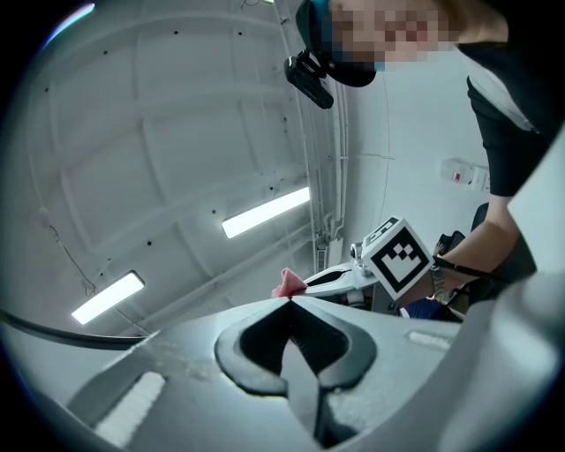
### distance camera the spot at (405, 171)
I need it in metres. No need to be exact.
around 1.57 metres

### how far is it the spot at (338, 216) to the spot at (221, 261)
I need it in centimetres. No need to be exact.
around 228 centimetres

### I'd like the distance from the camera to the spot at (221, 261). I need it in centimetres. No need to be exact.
around 217 centimetres

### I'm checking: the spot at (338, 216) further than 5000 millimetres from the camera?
no

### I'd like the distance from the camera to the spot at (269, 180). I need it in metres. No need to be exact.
around 2.29 metres

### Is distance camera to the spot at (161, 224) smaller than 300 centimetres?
yes

